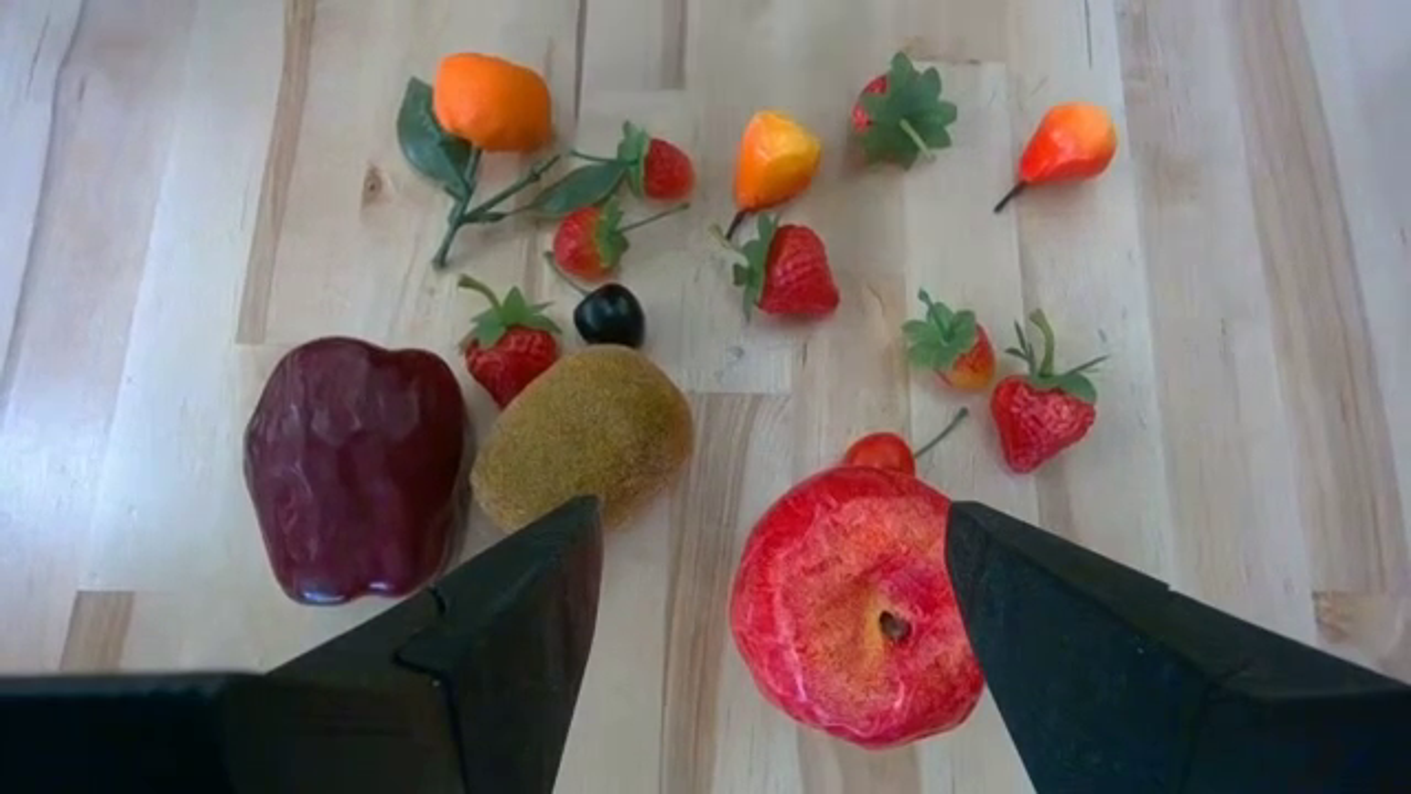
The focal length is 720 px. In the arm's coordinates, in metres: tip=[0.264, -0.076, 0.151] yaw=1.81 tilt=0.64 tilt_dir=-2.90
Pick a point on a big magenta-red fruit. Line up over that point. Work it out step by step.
Big magenta-red fruit: pixel (856, 601)
Spot straight below the gripper: (752, 569)
Offset right in the image ≈ 0.027 m
Offset up in the image ≈ -0.009 m
Image right, in the arm's axes = (cos(yaw), sin(yaw)) = (cos(1.81), sin(1.81)) = (-0.237, 0.972)
Image up, in the arm's axes = (-sin(yaw), cos(yaw)) = (-0.972, -0.237)
Move = offset right × image right + offset up × image up = 0.027 × (-0.237, 0.972) + (-0.009) × (-0.972, -0.237) = (0.002, 0.028) m
Goal = tip + move = (0.264, -0.076) + (0.002, 0.028) = (0.266, -0.048) m
Length of the move = √(0.002² + 0.028²) = 0.028 m
Lined up to begin with (within 0.02 m)? 0.028 ≥ 0.02, so no
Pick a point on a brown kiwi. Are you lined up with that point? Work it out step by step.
Brown kiwi: pixel (587, 431)
Spot straight below the gripper: (752, 569)
Offset right in the image ≈ -0.048 m
Offset up in the image ≈ 0.040 m
Image right, in the arm's axes = (cos(yaw), sin(yaw)) = (cos(1.81), sin(1.81)) = (-0.237, 0.972)
Image up, in the arm's axes = (-sin(yaw), cos(yaw)) = (-0.972, -0.237)
Move = offset right × image right + offset up × image up = -0.048 × (-0.237, 0.972) + 0.040 × (-0.972, -0.237) = (-0.028, -0.056) m
Goal = tip + move = (0.264, -0.076) + (-0.028, -0.056) = (0.236, -0.132) m
Length of the move = √((-0.028)² + (-0.056)²) = 0.063 m
Lined up (within 0.02 m)? 0.063 ≥ 0.02, so no
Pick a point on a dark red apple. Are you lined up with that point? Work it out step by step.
Dark red apple: pixel (353, 462)
Spot straight below the gripper: (752, 569)
Offset right in the image ≈ -0.115 m
Offset up in the image ≈ 0.031 m
Image right, in the arm's axes = (cos(yaw), sin(yaw)) = (cos(1.81), sin(1.81)) = (-0.237, 0.972)
Image up, in the arm's axes = (-sin(yaw), cos(yaw)) = (-0.972, -0.237)
Move = offset right × image right + offset up × image up = -0.115 × (-0.237, 0.972) + 0.031 × (-0.972, -0.237) = (-0.003, -0.119) m
Goal = tip + move = (0.264, -0.076) + (-0.003, -0.119) = (0.261, -0.195) m
Length of the move = √((-0.003)² + (-0.119)²) = 0.119 m
Lined up (within 0.02 m)? 0.119 ≥ 0.02, so no
